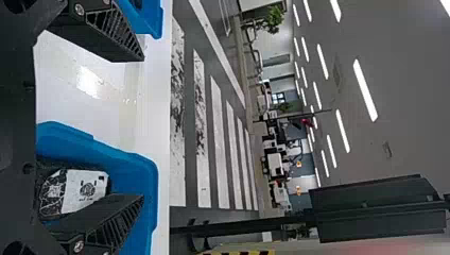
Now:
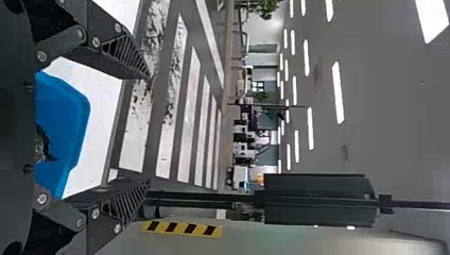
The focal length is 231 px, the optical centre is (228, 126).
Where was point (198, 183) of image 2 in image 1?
[239, 206]
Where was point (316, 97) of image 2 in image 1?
[342, 97]
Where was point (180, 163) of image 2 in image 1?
[219, 189]
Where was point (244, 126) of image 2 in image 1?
[273, 141]
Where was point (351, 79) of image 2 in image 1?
[376, 73]
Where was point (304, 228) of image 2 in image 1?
[363, 241]
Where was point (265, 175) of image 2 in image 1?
[310, 191]
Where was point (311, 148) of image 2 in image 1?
[348, 150]
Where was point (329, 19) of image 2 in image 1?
[338, 19]
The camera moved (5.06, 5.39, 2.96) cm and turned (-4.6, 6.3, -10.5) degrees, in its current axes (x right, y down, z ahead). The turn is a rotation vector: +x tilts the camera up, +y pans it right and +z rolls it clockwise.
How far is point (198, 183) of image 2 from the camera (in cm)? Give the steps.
In image 1: (239, 206)
Lens distortion: small
With the camera's turn undone = (239, 206) rotated by (4.6, -6.3, 10.5) degrees = (201, 184)
Disparity in x = 201 - 198 = 3 px, too small to triangulate
Depth ≈ 441.7 cm
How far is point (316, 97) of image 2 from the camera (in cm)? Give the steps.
In image 1: (342, 97)
Lens distortion: small
With the camera's turn undone = (342, 97) rotated by (4.6, -6.3, 10.5) degrees = (318, 98)
Disparity in x = 318 - 316 = 2 px, too small to triangulate
Depth ≈ 630.8 cm
